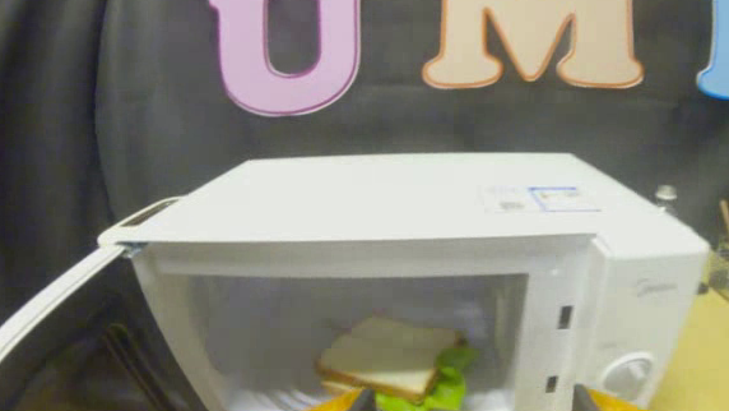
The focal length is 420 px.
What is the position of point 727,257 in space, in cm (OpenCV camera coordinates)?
(58.8, 9.2, 47.1)

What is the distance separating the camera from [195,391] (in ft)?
1.044

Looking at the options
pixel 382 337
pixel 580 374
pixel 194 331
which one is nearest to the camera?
pixel 580 374

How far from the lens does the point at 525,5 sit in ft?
1.731

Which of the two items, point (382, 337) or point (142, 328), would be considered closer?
point (142, 328)

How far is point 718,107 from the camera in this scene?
0.503 meters

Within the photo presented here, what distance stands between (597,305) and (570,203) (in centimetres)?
10.0

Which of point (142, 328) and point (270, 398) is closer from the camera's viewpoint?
point (142, 328)

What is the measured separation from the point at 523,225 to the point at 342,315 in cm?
31.3

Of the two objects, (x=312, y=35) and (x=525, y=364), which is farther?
(x=312, y=35)

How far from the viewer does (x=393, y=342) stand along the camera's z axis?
0.368 m

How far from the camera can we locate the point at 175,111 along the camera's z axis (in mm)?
742

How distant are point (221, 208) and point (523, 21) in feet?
1.715

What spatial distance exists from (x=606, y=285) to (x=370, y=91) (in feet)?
1.716

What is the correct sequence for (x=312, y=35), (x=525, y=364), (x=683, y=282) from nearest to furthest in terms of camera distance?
(x=683, y=282), (x=525, y=364), (x=312, y=35)

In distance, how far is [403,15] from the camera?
58.2 cm

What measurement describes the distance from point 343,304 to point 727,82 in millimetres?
770

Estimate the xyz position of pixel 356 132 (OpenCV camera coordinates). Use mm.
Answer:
(-17, -137, 669)

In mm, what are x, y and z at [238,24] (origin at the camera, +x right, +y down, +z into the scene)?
(-250, -365, 655)

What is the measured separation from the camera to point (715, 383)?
30.0cm

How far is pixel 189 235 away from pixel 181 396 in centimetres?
16.5

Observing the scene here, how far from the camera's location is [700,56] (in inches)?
18.87

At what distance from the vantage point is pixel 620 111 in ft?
1.829
